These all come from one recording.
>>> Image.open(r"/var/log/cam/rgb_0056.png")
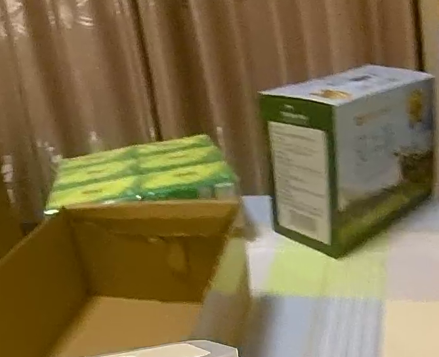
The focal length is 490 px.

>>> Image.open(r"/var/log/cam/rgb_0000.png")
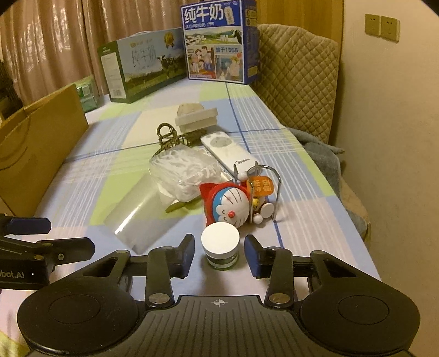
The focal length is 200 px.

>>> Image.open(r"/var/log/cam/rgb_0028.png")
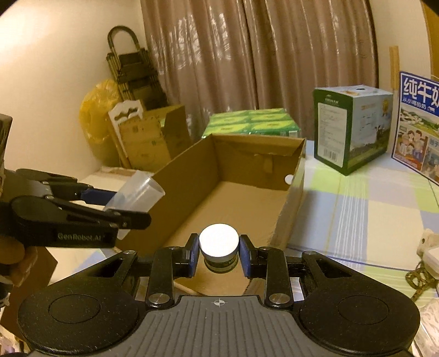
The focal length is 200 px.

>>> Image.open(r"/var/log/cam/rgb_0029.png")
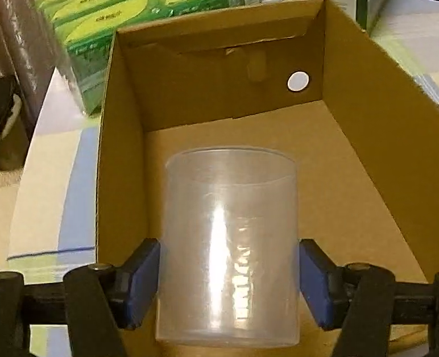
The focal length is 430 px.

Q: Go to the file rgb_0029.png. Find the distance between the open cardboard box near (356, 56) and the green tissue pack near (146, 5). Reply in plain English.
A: As the crow flies, the open cardboard box near (356, 56) to the green tissue pack near (146, 5) is 272 mm.
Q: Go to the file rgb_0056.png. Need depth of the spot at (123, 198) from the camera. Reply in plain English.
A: The distance from the camera to the spot at (123, 198) is 636 mm.
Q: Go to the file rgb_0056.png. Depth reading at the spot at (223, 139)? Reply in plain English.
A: The spot at (223, 139) appears at a camera distance of 1661 mm.
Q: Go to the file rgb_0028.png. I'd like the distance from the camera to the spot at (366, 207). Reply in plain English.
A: The distance from the camera to the spot at (366, 207) comes out to 351 mm.
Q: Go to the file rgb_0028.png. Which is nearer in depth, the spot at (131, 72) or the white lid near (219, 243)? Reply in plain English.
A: Between the spot at (131, 72) and the white lid near (219, 243), the one more in the foreground is the white lid near (219, 243).
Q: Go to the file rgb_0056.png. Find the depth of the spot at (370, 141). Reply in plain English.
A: The z-distance from the camera to the spot at (370, 141) is 617 mm.
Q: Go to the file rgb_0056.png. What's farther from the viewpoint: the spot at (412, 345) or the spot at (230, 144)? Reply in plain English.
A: Of the spot at (412, 345) and the spot at (230, 144), the one sitting further away is the spot at (230, 144).
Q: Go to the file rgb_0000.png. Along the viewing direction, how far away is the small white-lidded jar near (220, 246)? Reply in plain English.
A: The camera depth at the small white-lidded jar near (220, 246) is 158 mm.
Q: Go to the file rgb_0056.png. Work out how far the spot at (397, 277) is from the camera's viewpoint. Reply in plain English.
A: Seen from the camera, the spot at (397, 277) lies at a depth of 572 mm.
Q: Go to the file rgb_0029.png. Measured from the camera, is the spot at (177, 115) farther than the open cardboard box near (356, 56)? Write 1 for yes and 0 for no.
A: 1
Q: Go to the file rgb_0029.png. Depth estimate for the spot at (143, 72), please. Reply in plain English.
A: From where the picture was taken, the spot at (143, 72) is about 408 mm away.
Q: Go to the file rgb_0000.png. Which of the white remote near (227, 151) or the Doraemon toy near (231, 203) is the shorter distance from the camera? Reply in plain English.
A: For the white remote near (227, 151) versus the Doraemon toy near (231, 203), closer to the camera is the Doraemon toy.
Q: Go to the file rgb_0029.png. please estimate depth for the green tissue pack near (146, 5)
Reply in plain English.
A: The distance from the camera to the green tissue pack near (146, 5) comes out to 484 mm.
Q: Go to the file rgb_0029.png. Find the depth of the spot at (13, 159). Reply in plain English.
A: The range from the camera to the spot at (13, 159) is 1366 mm.
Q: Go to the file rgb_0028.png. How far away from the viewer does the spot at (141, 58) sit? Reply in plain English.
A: The camera depth at the spot at (141, 58) is 1575 mm.
